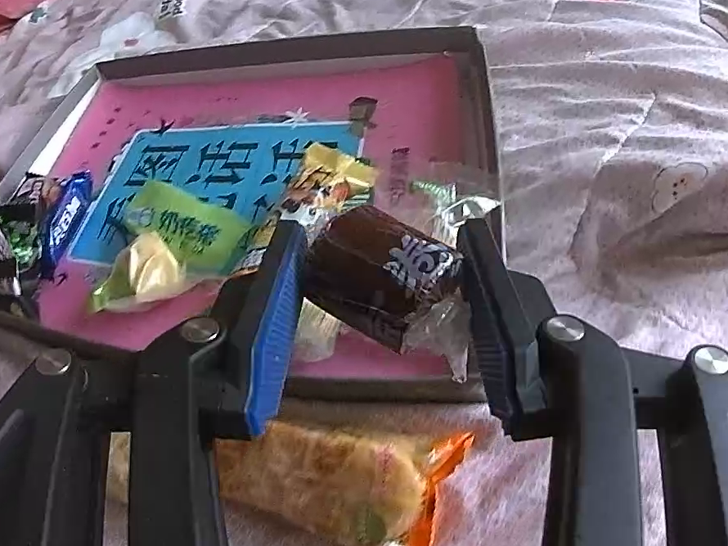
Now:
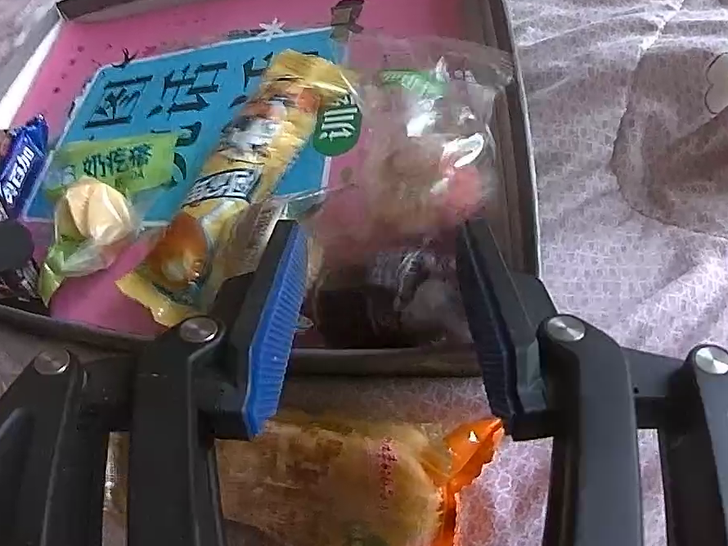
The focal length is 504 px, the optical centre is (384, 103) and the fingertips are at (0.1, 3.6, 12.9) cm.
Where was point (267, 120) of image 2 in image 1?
[310, 206]
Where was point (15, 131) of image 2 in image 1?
[64, 181]
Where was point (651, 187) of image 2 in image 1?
[603, 270]
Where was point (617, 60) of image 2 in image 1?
[582, 168]
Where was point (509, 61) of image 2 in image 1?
[494, 171]
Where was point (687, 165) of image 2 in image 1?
[635, 253]
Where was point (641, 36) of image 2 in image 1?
[604, 148]
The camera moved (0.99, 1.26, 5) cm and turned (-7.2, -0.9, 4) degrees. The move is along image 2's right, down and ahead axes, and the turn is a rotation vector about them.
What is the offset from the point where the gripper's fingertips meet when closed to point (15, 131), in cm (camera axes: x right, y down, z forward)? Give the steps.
In image 1: (64, 181)
Lens distortion: too large to triangulate
Estimated depth ≈ 21.5 cm
Right of the camera ≈ -19.6 cm
Down from the camera ≈ 1.5 cm
From the fingertips = (right, down, depth) - fingertips = (-19.6, 1.5, 21.5) - (0.1, 3.6, 12.9) = (-19.7, -2.1, 8.6) cm
Between the fingers? no
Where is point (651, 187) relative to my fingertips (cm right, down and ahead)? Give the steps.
In image 1: (603, 270)
Lens distortion: large, but it mostly cancels out here
With the camera's turn undone = (603, 270) rotated by (7.2, 0.9, -4) degrees = (614, 188)
Disparity in x = 614 - 651 = -37 px
Pixels from centre = 614 - 384 = 230 px
Depth = (focal length * move right - pixels from centre * move ahead) / disparity = (504 * 0.99 - 230 * 5) / (-37) = (498.96 - 1150) / (-37) = -651.04 / (-37) = 17.6 cm
Right of the camera ≈ 10.5 cm
Down from the camera ≈ 3.3 cm
From the fingertips = (right, down, depth) - fingertips = (10.5, 3.3, 17.6) - (0.1, 3.6, 12.9) = (10.4, -0.3, 4.7) cm
Between the fingers? no
